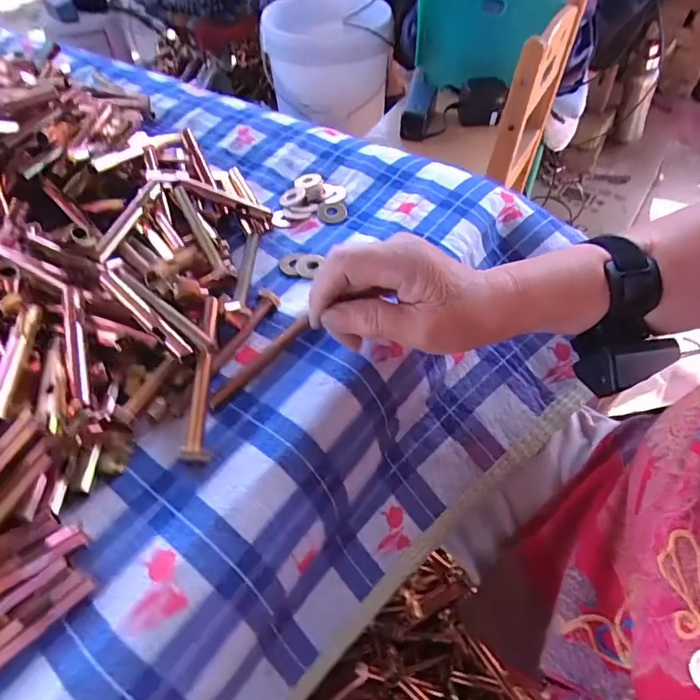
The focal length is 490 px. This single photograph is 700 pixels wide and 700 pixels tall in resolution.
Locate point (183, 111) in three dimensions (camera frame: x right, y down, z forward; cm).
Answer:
(-18.1, -25.9, 52.8)

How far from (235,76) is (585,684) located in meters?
1.714

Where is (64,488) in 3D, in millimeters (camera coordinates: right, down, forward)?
(-147, 71, 251)

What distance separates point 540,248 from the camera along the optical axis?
416 mm

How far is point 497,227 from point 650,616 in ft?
1.018

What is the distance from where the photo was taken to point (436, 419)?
0.373 meters

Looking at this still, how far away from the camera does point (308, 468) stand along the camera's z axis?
27.6 centimetres

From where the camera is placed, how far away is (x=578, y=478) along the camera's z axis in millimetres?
351

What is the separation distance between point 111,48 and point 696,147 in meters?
1.843

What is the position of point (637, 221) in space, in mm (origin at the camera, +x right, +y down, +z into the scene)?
(753, -338, 1276)

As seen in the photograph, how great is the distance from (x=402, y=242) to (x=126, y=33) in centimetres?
167.0

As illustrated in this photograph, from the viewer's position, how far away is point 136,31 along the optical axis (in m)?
1.518

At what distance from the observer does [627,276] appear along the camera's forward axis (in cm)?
30.6

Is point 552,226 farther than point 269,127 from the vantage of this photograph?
No

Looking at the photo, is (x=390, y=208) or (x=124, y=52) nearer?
(x=390, y=208)

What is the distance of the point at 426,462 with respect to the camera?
0.359m

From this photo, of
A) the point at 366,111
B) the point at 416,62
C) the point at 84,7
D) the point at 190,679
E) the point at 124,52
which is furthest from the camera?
the point at 124,52

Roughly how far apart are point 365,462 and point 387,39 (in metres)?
1.033

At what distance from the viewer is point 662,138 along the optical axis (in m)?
1.503

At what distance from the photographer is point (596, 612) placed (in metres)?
0.248

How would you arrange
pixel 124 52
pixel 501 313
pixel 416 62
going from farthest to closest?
pixel 124 52
pixel 416 62
pixel 501 313

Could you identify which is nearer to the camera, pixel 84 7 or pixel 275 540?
pixel 275 540

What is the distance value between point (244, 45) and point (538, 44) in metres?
1.192
